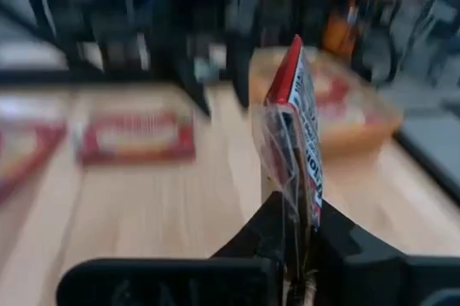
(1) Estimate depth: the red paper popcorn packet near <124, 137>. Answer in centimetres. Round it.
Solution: 39 cm
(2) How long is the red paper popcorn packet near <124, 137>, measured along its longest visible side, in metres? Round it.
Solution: 0.15 m
